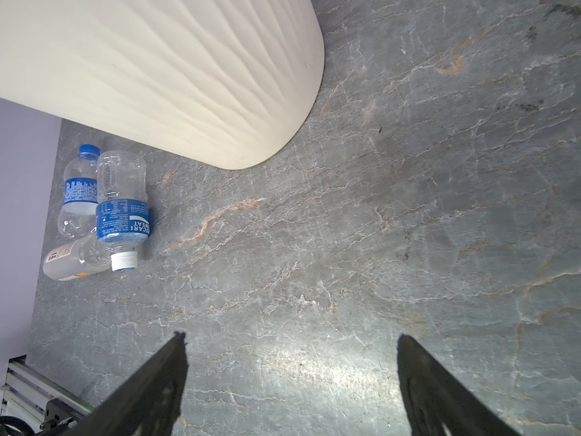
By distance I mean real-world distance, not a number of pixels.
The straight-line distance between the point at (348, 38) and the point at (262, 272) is 10.3 inches.
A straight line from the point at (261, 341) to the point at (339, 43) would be 12.6 inches long.
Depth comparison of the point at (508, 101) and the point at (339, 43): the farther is the point at (339, 43).
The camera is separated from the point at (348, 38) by 10.3 inches.
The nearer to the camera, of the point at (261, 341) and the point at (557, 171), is the point at (557, 171).
